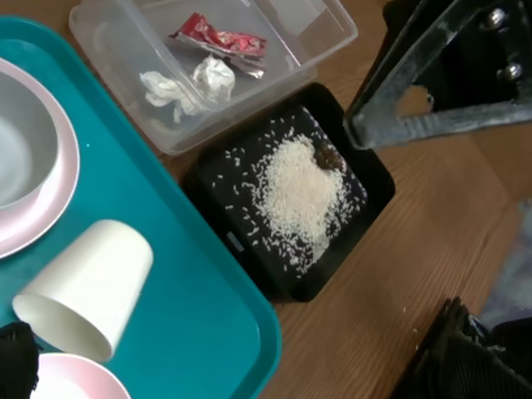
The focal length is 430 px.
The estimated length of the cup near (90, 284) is 9.7 cm.
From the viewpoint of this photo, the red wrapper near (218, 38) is 50.3 cm away.
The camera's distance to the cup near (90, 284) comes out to 27.5 cm.
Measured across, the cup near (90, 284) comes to 6.6 cm.
